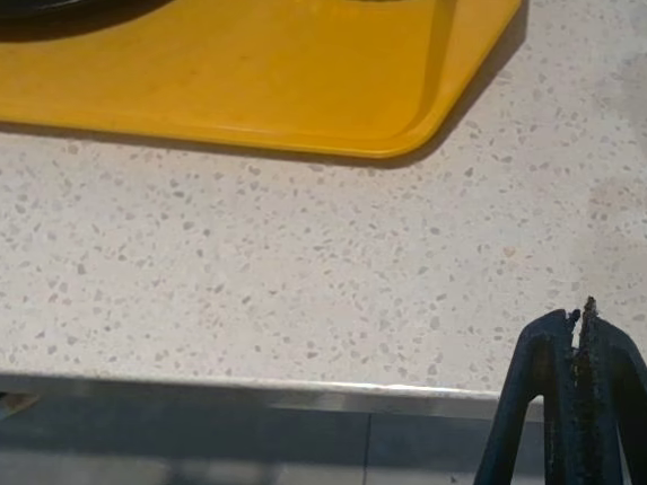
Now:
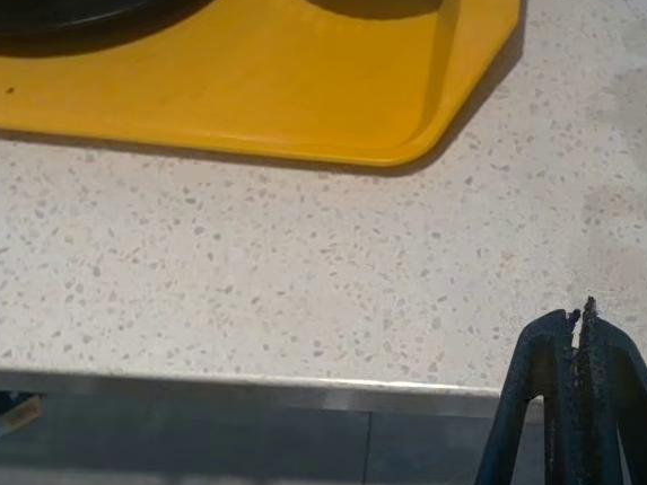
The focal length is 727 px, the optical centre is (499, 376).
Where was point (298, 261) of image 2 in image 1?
[291, 258]
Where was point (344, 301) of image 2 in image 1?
[339, 301]
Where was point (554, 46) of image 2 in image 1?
[559, 29]
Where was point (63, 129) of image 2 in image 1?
[45, 118]
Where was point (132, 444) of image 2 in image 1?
[133, 428]
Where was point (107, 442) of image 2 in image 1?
[108, 426]
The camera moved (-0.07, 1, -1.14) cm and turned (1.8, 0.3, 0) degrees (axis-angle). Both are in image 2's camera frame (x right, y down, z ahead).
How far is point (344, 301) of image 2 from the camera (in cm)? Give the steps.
In image 1: (339, 301)
Lens distortion: small
With the camera's turn undone = (339, 301) rotated by (-1.8, -0.3, 0) degrees = (335, 324)
Shift in y = 324 - 301 = 23 px
Pixels from centre = 324 - 376 = -52 px
Depth = (focal length * move down - pixels from centre * move ahead) / shift = (727 * 1 - (-52) * (-1.14)) / 23 = (727 - 59.28) / 23 = 667.72 / 23 = 29.0 cm
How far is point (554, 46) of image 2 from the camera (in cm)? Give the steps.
In image 1: (559, 29)
Lens distortion: small
With the camera's turn undone = (559, 29) rotated by (-1.8, -0.3, 0) degrees = (554, 57)
Shift in y = 57 - 46 = 11 px
Pixels from centre = 57 - 376 = -319 px
Depth = (focal length * move down - pixels from centre * move ahead) / shift = (727 * 1 - (-319) * (-1.14)) / 11 = (727 - 363.66) / 11 = 363.34 / 11 = 33.0 cm
